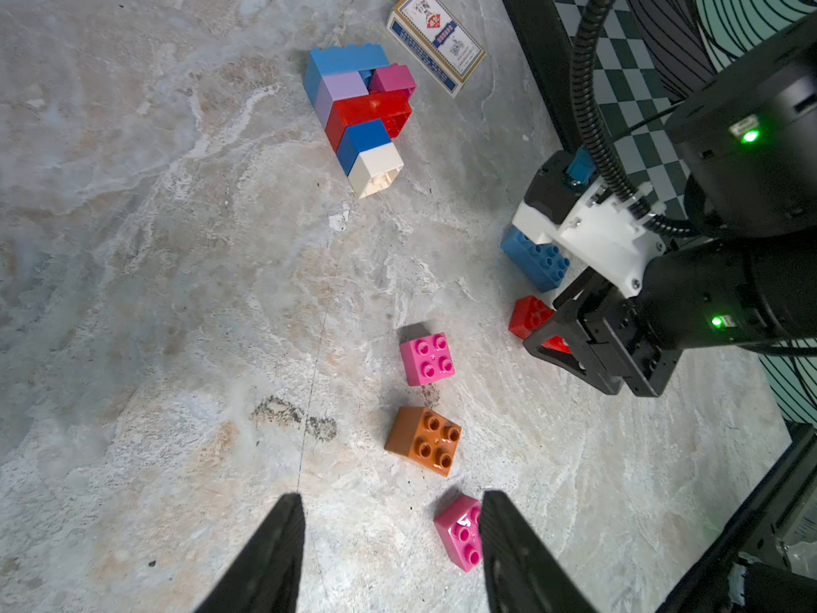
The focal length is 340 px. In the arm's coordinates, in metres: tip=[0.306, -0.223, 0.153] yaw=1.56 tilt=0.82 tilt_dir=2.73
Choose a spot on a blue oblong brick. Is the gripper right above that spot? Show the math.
Blue oblong brick: pixel (536, 260)
Where the gripper would land: (304, 452)
Gap right in the image ≈ 0.199 m
Gap up in the image ≈ 0.151 m
Image right, in the arm's axes = (cos(yaw), sin(yaw)) = (cos(1.56), sin(1.56)) = (0.011, 1.000)
Image up, in the arm's axes = (-sin(yaw), cos(yaw)) = (-1.000, 0.011)
Move = gap right · image right + gap up · image up = 0.199 · (0.011, 1.000) + 0.151 · (-1.000, 0.011) = (-0.149, 0.201) m
Goal = tip + move = (0.306, -0.223) + (-0.149, 0.201) = (0.157, -0.022) m
Length of the move = √((-0.149)² + 0.201²) = 0.250 m
Lined up (within 0.02 m)? 0.250 ≥ 0.02, so no
